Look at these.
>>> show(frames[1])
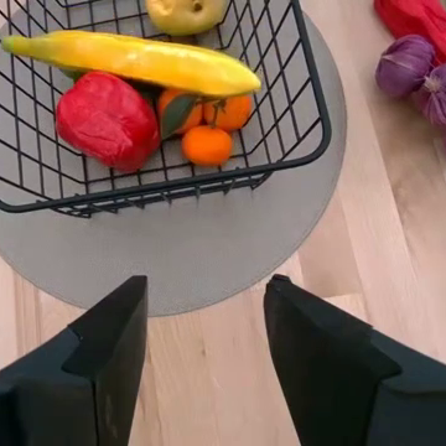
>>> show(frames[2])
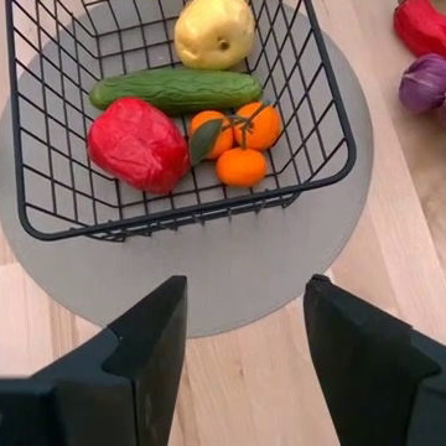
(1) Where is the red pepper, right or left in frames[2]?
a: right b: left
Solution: b
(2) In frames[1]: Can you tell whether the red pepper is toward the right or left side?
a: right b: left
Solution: b
